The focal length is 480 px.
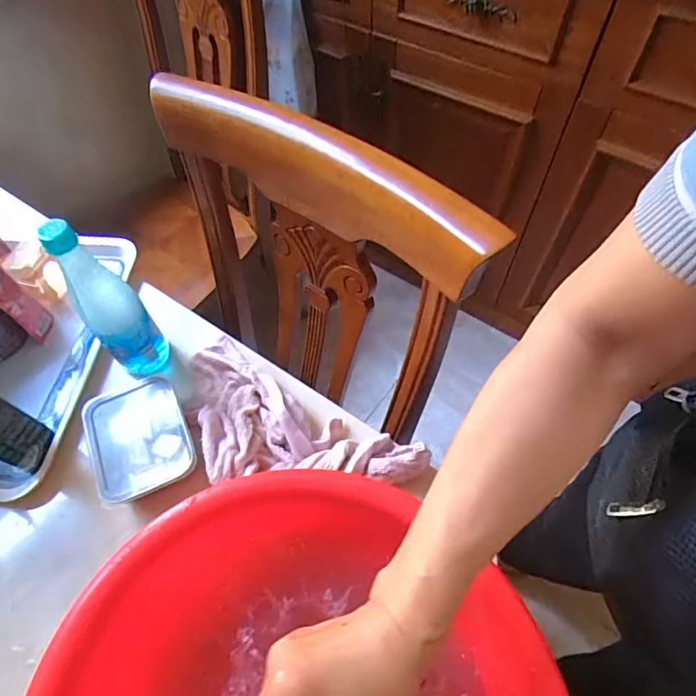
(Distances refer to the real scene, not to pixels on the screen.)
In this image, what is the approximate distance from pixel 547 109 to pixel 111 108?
109.0 centimetres

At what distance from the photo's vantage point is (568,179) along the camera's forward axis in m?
1.070

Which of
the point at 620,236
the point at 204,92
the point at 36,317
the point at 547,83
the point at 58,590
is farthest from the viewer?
the point at 547,83

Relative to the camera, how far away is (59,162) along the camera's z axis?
1447 mm

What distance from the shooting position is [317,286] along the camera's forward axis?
651 millimetres

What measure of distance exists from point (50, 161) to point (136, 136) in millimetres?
302

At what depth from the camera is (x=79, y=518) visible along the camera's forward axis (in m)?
0.539

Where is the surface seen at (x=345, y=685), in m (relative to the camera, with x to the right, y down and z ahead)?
(-0.002, 0.185, 0.260)

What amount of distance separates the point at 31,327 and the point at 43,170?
1.139 metres

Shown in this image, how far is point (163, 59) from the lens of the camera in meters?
1.142

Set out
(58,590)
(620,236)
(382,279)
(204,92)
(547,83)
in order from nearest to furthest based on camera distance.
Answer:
(620,236)
(58,590)
(204,92)
(547,83)
(382,279)

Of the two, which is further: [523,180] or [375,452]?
[523,180]

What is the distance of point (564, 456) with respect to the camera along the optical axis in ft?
0.968

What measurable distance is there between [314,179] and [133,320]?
26.0 cm

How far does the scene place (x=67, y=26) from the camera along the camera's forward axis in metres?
1.050

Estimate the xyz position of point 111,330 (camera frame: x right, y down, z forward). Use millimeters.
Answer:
(-268, -19, 541)

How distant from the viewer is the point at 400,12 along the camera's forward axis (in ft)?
3.599

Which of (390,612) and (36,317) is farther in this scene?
(36,317)

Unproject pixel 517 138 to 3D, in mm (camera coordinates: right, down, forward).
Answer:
(373, -462, 1091)

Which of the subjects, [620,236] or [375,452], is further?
[375,452]

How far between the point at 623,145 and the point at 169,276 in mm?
1067

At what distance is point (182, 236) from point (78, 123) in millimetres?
447

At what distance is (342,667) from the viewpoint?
26.6 cm
